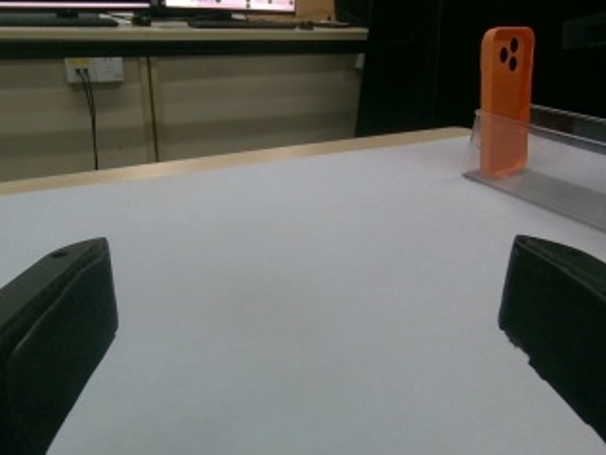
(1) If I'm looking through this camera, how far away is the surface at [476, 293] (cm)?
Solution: approximately 28.7 cm
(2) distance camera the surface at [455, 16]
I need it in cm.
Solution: approximately 126.0 cm
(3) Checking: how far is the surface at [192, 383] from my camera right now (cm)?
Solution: approximately 19.9 cm
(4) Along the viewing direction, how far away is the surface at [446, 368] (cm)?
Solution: approximately 22.5 cm
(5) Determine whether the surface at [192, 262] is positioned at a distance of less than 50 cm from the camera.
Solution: yes
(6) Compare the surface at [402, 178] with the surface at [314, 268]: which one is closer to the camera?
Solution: the surface at [314, 268]
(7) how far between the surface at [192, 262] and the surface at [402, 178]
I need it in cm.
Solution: approximately 26.9 cm
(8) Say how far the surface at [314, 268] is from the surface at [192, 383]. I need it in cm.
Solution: approximately 12.6 cm
